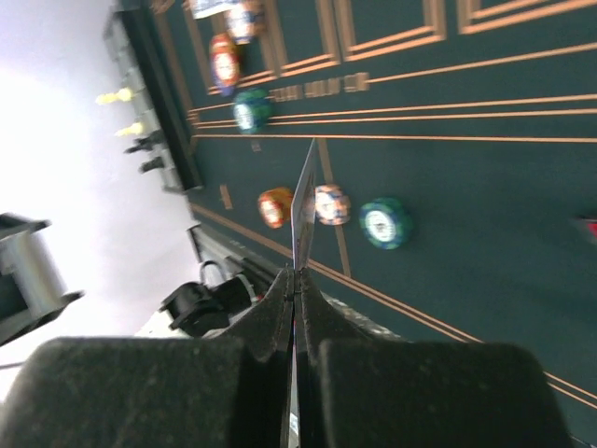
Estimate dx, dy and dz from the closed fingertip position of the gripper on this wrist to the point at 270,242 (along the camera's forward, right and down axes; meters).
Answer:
(0.369, -0.038, 0.001)

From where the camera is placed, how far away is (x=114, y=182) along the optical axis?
77.5cm

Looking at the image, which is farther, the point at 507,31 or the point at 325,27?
the point at 325,27

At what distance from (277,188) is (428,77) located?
0.232 metres

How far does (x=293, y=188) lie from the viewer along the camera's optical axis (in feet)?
1.335

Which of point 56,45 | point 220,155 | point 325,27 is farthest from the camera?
point 56,45

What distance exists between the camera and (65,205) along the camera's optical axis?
2.414ft

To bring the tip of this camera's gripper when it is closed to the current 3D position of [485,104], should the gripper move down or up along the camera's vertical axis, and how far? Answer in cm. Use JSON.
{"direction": "up", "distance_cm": 8.7}

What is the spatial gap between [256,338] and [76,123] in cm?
80.0

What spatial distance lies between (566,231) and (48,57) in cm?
83.0

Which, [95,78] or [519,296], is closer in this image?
[519,296]

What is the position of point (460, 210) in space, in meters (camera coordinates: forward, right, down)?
(0.236, 0.105, -0.011)

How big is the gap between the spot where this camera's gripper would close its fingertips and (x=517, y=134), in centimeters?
14.0

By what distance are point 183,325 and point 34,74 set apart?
536 mm

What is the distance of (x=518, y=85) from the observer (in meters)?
0.179

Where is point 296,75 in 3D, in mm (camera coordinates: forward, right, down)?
(322, -2, -134)

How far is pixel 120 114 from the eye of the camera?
0.751 metres

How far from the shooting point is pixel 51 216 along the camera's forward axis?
0.727 m

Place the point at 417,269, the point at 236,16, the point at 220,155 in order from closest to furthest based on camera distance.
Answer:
the point at 417,269
the point at 236,16
the point at 220,155

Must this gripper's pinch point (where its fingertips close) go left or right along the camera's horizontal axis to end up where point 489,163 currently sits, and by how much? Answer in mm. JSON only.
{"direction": "right", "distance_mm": 111}

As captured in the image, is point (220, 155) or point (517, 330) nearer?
point (517, 330)

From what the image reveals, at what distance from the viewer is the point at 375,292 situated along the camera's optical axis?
1.162 ft

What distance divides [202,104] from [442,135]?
395 mm

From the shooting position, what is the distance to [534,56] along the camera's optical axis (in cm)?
16.9

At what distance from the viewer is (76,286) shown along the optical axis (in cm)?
78.0

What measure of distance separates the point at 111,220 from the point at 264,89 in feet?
1.882

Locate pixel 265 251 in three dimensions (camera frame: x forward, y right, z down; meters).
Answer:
(0.549, -0.050, 0.036)
